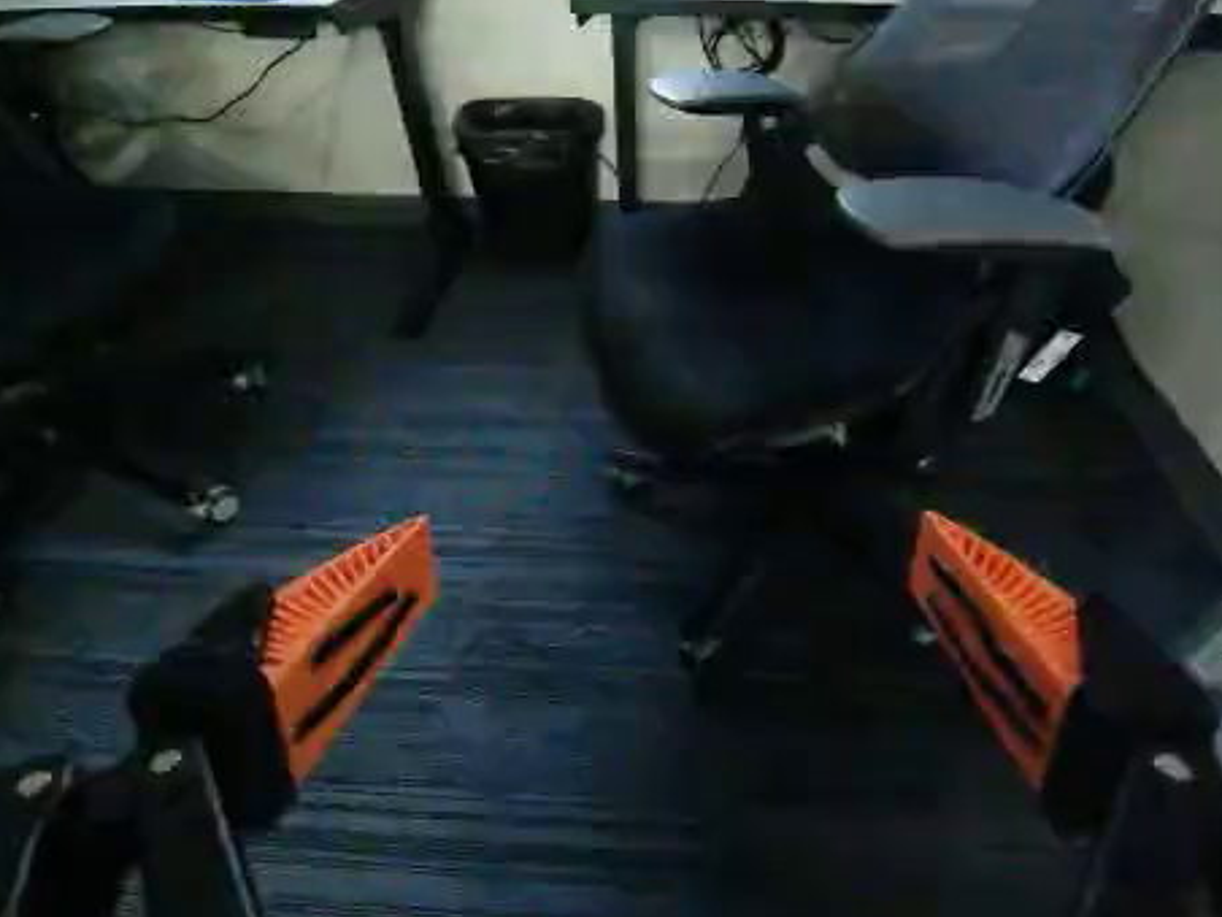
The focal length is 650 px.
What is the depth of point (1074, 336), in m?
1.379
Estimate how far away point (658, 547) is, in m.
1.160
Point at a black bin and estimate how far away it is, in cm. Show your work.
Pixel: (531, 150)
Endpoints: (529, 98), (529, 258)
Apparent size = 258 − 98 = 160 px
Actual size ≈ 42.0 cm
Depth = focal length × actual size / apparent size = 650 × 42.0 / 160 = 170.6 cm
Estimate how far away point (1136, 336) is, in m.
1.443
